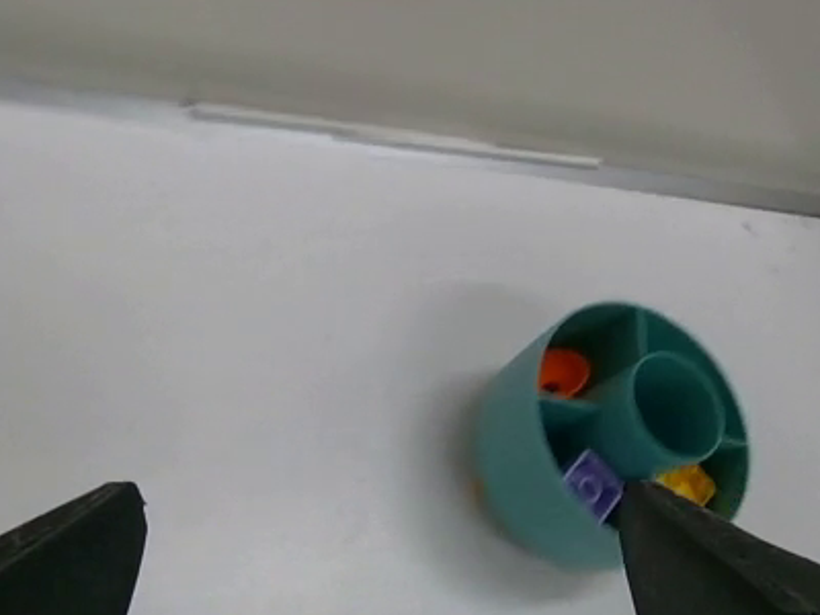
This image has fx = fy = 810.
Gripper needs to line up with the purple brick @ (587,493). Right or left?
Answer:
right
Toward which side edge of the image should the tub @ (536,468) be moved to line up with the gripper?
Answer:
left
